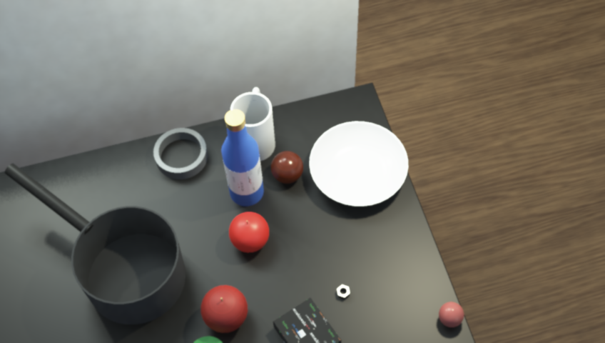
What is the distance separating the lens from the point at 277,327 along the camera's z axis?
1.371 meters

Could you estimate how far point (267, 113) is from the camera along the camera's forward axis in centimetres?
152.4

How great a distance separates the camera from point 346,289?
1.420 meters

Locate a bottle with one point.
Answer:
[242, 161]

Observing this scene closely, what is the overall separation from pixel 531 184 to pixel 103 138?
1.094 m

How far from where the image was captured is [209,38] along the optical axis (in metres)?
1.610

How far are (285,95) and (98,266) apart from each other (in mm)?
579

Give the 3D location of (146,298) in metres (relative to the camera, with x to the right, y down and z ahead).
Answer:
(-0.240, 0.195, 1.332)

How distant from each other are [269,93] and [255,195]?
37.5 centimetres

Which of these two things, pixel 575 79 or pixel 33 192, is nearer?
pixel 33 192

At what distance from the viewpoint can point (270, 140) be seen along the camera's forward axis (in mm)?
1526

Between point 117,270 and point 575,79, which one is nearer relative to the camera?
point 117,270

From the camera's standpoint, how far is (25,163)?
1.783 metres

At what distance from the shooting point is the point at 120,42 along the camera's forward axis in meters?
1.555

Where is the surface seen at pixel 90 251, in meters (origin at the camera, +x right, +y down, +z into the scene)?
(-0.352, 0.133, 1.437)

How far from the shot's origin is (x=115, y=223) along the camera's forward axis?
1441 millimetres

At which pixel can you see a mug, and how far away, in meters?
[255,114], 1.549 meters

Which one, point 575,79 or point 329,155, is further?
point 575,79

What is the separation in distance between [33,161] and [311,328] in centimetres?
75.2
